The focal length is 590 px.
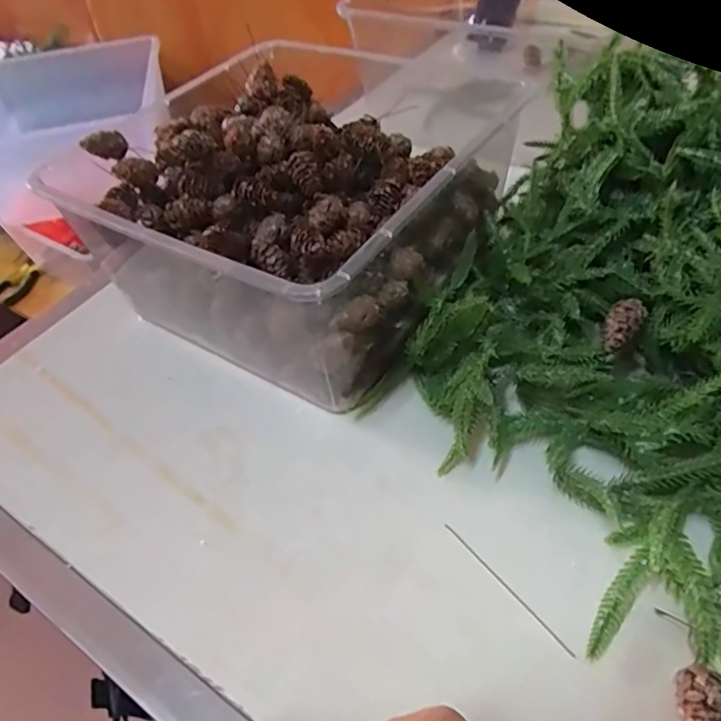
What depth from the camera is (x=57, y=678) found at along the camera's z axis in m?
1.272

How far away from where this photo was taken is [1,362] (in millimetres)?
530

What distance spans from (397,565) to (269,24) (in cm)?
136.3

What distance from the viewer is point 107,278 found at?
0.594m

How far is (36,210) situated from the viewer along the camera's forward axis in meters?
0.902

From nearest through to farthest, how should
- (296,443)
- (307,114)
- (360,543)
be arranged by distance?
1. (360,543)
2. (296,443)
3. (307,114)

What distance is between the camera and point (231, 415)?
0.471m

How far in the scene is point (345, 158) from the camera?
474 millimetres

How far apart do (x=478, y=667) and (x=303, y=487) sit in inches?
6.29

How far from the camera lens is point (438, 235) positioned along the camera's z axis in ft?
1.511

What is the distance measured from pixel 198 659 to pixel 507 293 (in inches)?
13.10

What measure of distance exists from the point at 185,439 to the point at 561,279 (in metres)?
0.304

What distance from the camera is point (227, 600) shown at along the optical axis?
360 millimetres

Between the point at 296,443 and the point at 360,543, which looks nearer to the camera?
the point at 360,543

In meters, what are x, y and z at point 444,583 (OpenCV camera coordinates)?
(0.051, 0.134, 0.356)

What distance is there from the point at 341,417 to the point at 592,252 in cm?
21.6

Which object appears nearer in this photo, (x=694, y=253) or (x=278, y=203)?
(x=694, y=253)

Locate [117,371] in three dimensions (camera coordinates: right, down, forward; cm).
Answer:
(-20.8, 0.9, 50.8)

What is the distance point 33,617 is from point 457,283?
1.277 m

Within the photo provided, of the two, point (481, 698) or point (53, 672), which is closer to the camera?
point (481, 698)

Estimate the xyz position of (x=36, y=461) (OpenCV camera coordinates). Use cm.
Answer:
(-24.4, 7.6, 44.6)

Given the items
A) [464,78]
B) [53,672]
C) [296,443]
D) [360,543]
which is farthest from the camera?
[53,672]

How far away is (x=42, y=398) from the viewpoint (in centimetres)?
49.0
